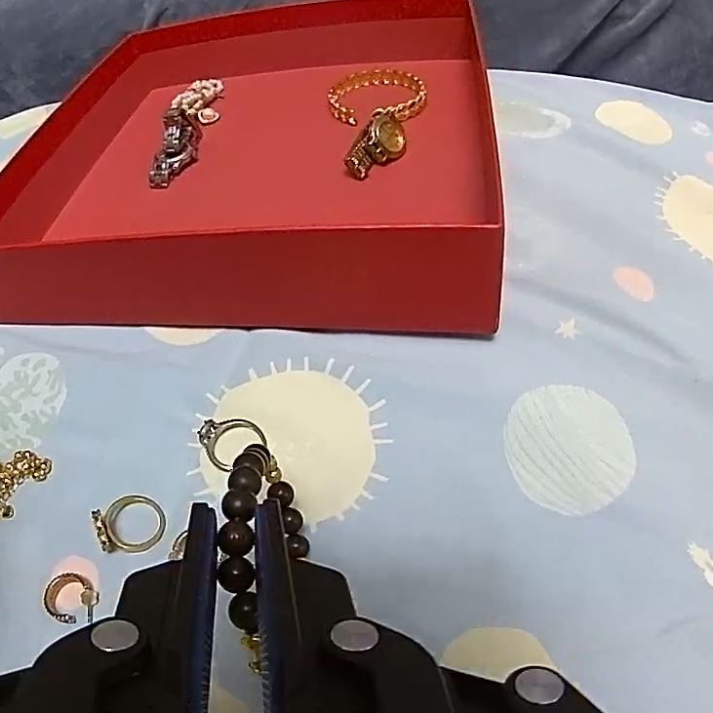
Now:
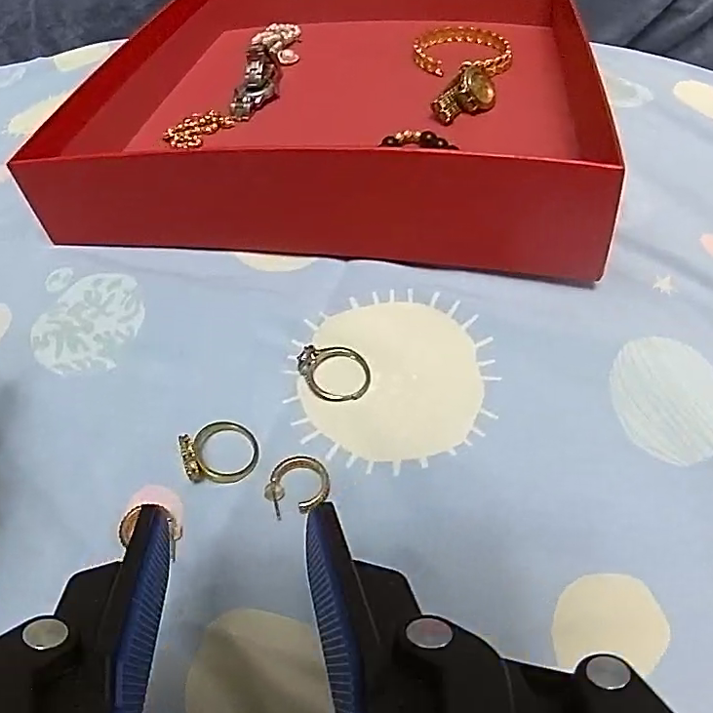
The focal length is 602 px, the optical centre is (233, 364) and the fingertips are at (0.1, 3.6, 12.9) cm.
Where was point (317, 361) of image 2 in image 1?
[217, 434]
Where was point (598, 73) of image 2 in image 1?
[490, 121]
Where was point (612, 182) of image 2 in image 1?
[494, 242]
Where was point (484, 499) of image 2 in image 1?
[372, 559]
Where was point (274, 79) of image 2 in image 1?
[193, 141]
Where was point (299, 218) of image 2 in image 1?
[207, 292]
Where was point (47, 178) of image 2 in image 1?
out of view
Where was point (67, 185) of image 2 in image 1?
out of view
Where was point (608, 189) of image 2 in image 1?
[491, 249]
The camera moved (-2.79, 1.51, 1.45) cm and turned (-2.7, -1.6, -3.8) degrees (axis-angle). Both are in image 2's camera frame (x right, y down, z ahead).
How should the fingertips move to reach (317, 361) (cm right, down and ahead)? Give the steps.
Same point in image 1: (217, 434)
Lens distortion: small
With the camera's turn undone = (217, 434) rotated by (2.7, 1.6, 3.8) degrees = (230, 405)
Disparity in x = 230 - 317 = -87 px
Pixels from centre = 230 - 233 = -3 px
Depth = (focal length * move right - pixels from centre * move ahead) / disparity = (602 * (-2.79) - (-3) * 1.45) / (-87) = (-1679.58 - (-4.35)) / (-87) = -1675.23 / (-87) = 19.3 cm
Right of the camera = (x - centre x) * depth / focal length = (317 - 233) * 19.3 / 602 = 2.7 cm
Down from the camera = (y - centre y) * depth / focal length = (361 - 364) * 19.3 / 602 = -0.1 cm
From the fingertips = (right, down, depth) - fingertips = (2.7, -0.1, 19.3) - (0.1, 3.6, 12.9) = (2.6, -3.7, 6.4) cm
Would the fingertips close on that exact spot? no
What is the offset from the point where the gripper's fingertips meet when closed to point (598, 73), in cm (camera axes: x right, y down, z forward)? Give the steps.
Same point in image 1: (490, 121)
Lens distortion: too large to triangulate
Depth by eye: about 17.8 cm
Right of the camera: about 13.8 cm
Down from the camera: about -11.0 cm
From the fingertips = (right, down, depth) - fingertips = (13.8, -11.0, 17.8) - (0.1, 3.6, 12.9) = (13.7, -14.6, 4.9) cm
Would the fingertips close on that exact spot? no
